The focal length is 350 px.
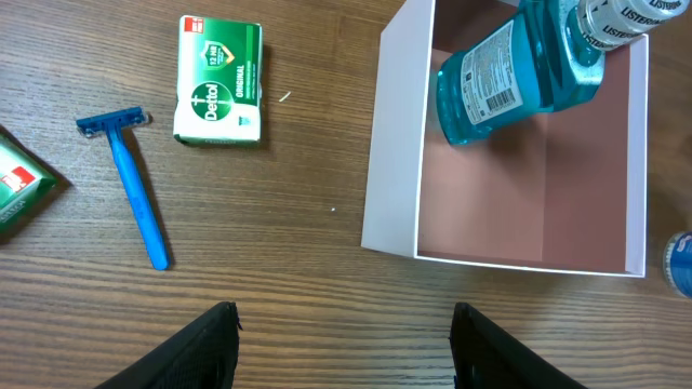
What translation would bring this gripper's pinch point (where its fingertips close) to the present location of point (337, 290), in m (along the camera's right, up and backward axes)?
(-0.006, -0.042, -0.187)

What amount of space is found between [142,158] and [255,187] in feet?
0.268

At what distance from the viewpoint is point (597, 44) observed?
18.5 centimetres

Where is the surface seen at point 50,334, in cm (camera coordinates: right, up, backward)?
(-19.2, -9.0, -22.6)

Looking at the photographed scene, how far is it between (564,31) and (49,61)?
0.329m

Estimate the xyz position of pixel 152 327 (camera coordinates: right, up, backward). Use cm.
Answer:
(-13.5, -9.2, -24.3)

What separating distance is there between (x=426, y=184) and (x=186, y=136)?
19.6cm

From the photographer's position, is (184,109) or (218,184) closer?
(184,109)

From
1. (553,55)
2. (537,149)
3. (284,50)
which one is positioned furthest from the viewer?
(537,149)

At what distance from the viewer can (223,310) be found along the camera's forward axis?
3.38 inches

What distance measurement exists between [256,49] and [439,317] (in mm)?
262

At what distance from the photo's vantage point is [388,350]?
0.950 feet

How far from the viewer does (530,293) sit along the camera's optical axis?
33.4cm

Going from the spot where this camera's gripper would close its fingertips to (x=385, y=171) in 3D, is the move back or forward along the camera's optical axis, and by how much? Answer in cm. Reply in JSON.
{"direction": "forward", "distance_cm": 16.9}

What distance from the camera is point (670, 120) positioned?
0.412 meters

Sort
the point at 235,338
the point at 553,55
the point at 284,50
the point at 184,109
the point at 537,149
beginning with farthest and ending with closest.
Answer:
the point at 537,149 → the point at 284,50 → the point at 184,109 → the point at 553,55 → the point at 235,338

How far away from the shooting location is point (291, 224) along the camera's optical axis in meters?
0.276

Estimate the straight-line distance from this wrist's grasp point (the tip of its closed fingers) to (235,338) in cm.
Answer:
2.9

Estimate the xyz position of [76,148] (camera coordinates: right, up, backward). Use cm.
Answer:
(-18.5, 3.2, -23.8)

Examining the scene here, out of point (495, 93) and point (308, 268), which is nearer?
point (495, 93)

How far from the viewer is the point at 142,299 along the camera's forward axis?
242mm

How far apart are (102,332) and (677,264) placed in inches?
21.49

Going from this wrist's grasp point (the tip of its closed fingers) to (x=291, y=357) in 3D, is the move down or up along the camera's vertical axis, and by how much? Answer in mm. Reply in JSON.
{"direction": "down", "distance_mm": 90}

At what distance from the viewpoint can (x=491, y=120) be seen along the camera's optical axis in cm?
26.5

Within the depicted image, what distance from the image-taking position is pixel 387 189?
25.7 cm
